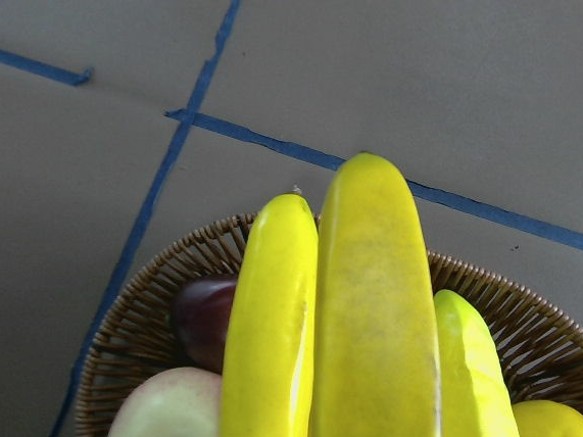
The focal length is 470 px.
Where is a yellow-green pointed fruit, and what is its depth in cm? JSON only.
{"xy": [376, 436], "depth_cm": 11.3}
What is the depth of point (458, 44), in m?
0.331
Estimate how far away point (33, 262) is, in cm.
33.2
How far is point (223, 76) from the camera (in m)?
0.344
